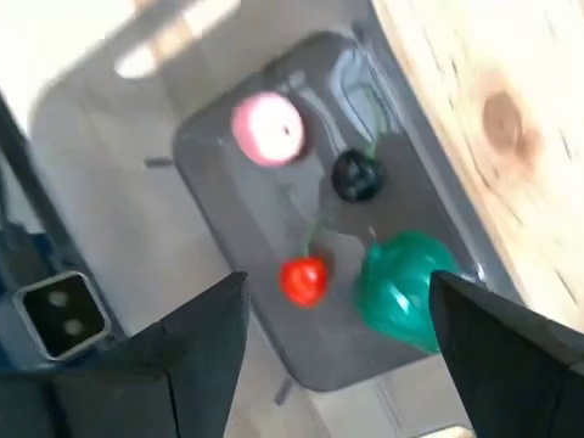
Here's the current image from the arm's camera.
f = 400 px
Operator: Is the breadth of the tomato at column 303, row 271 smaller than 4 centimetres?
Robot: Yes.
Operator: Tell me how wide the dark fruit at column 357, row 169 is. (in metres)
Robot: 0.023
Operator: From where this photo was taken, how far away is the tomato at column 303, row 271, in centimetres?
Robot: 20.4
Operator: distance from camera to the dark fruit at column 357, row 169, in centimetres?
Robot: 18.2
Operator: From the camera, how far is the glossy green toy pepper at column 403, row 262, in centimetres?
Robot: 18.3
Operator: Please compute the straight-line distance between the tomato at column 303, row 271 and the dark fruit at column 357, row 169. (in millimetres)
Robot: 60
